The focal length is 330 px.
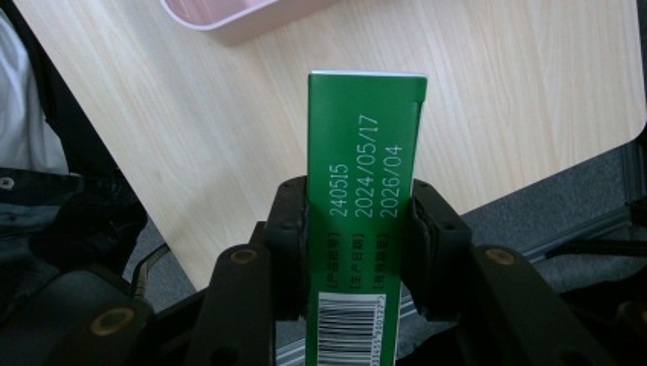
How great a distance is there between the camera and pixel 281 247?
0.07m

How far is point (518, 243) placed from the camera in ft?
3.84

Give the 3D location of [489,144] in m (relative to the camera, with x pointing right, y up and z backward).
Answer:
(0.198, 0.046, -0.395)

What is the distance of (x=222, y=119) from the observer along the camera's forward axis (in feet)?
1.16

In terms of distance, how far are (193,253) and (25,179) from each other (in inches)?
7.50

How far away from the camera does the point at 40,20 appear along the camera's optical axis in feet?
1.02

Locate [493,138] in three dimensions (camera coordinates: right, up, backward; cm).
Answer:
(20.3, 5.3, -39.4)

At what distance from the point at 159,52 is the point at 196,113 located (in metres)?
0.07

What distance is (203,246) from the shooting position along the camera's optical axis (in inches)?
15.37

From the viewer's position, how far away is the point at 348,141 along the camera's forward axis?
0.08m

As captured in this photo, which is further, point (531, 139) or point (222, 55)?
point (531, 139)

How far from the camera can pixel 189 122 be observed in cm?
35.1

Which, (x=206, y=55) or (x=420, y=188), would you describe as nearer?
(x=420, y=188)

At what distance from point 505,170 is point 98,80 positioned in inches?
18.31

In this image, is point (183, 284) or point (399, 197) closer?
point (399, 197)

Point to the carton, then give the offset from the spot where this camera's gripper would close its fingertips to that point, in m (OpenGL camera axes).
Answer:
(365, 189), offset (0.002, 0.005, 0.026)

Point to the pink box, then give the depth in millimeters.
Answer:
(235, 19), 219 millimeters

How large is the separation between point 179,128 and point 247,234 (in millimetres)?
140

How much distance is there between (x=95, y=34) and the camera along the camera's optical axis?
31.9 cm
